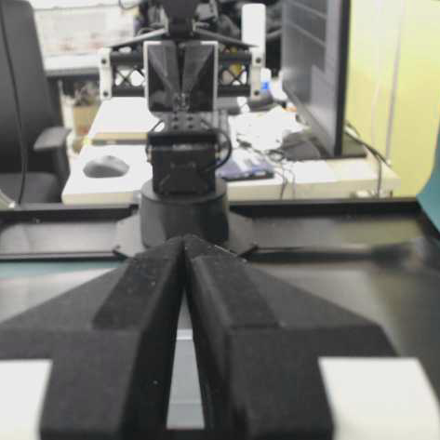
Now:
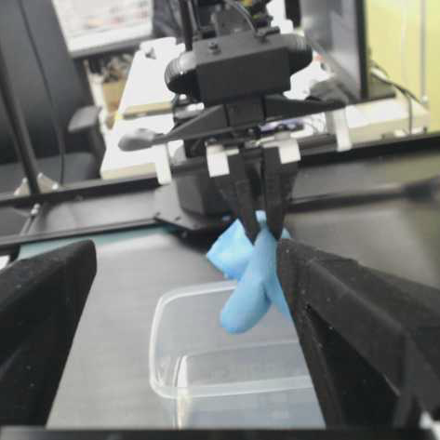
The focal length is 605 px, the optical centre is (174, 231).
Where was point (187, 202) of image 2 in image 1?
[149, 239]
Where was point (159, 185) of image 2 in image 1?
[122, 217]
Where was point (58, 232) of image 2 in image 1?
[9, 253]
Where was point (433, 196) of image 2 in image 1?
[400, 262]
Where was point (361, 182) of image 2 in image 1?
[328, 239]
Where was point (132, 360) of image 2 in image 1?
hidden
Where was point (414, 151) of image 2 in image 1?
[383, 213]
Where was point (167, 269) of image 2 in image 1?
hidden
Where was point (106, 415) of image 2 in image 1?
out of view
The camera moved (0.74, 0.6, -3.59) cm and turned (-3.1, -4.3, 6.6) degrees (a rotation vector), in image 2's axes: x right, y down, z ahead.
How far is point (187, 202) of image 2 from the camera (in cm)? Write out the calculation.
Same point in image 1: (149, 239)
Lens distortion: small
With the camera's turn undone = (149, 239) rotated by (3.1, 4.3, -6.6) degrees = (194, 207)
Disparity in x = 194 - 187 = 7 px, too small to triangulate
Estimated depth ≈ 78.7 cm
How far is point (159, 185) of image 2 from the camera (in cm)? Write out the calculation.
Same point in image 1: (122, 217)
Lens distortion: small
With the camera's turn undone = (122, 217) rotated by (3.1, 4.3, -6.6) degrees = (164, 188)
Disparity in x = 164 - 159 = 5 px, too small to triangulate
Estimated depth ≈ 89.6 cm
